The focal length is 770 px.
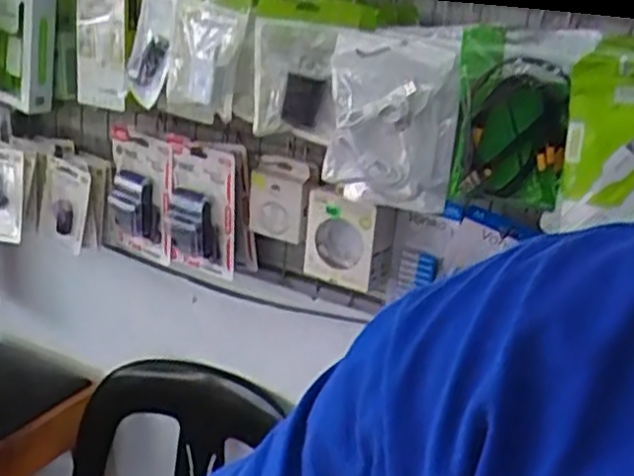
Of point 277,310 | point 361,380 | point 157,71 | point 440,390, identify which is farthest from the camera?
point 277,310

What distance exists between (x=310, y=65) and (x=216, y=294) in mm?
497

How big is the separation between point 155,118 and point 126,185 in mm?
108

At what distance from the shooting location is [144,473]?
1.306 metres

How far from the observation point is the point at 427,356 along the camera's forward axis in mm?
269

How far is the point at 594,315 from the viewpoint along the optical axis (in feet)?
0.775

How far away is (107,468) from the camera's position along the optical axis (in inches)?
51.33

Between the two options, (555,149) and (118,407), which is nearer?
(555,149)

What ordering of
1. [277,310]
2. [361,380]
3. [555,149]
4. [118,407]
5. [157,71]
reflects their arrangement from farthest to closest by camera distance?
[118,407], [277,310], [157,71], [555,149], [361,380]

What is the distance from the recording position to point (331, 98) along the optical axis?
777 mm

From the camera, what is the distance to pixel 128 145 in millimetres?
1121

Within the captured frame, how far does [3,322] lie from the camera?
145.4 centimetres

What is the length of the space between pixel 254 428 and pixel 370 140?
2.194 ft

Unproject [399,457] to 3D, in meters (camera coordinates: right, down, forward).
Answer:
(0.028, 0.075, 0.264)

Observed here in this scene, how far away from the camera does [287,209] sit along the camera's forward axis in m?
1.030

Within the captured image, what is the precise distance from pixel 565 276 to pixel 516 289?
0.016 metres

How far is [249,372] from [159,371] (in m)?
0.158

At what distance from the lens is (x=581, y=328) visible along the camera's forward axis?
23.5cm

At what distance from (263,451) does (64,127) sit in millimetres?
981

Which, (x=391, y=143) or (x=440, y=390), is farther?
(x=391, y=143)

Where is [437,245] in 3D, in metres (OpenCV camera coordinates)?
(0.150, 0.009, 0.957)

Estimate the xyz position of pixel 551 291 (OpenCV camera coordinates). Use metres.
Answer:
(0.077, 0.017, 0.252)

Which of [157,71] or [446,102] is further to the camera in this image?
[157,71]
